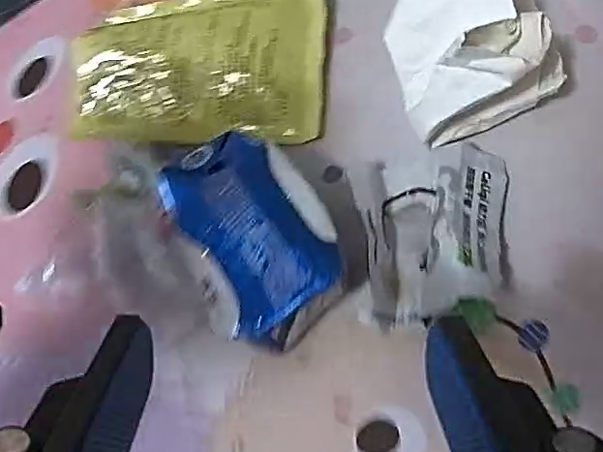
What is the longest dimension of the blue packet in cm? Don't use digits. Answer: Ten centimetres
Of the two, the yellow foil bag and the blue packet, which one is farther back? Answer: The yellow foil bag
